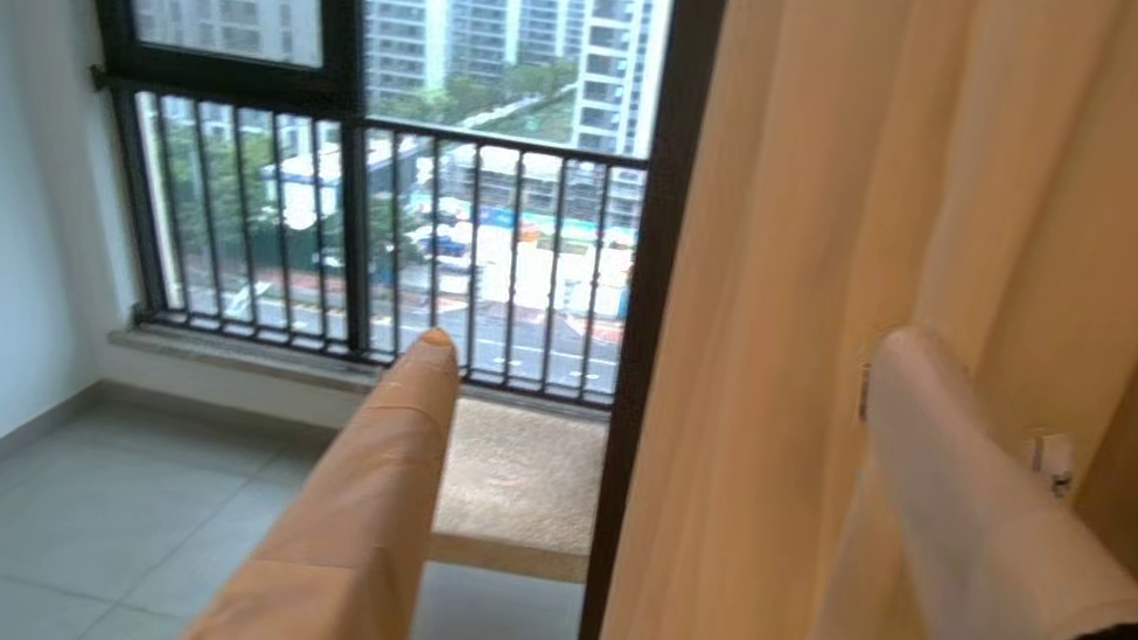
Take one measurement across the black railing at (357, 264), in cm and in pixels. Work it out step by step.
Real size ≈ 81.1 cm
Edge pixels: (342, 359), (382, 118)
Size in the image = sqrt((382 - 342)^2 + (359 - 118)^2) = 244 px
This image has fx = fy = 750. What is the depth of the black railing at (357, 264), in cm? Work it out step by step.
Distance = focal length * real size / size in the image = 750 * 81.1 / 244 = 249.3 cm
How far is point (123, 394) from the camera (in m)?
2.654
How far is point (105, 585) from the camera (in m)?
1.937
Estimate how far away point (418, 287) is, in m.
2.418
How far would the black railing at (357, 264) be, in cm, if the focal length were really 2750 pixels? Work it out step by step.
Distance = focal length * real size / size in the image = 2750 * 81.1 / 244 = 914.0 cm
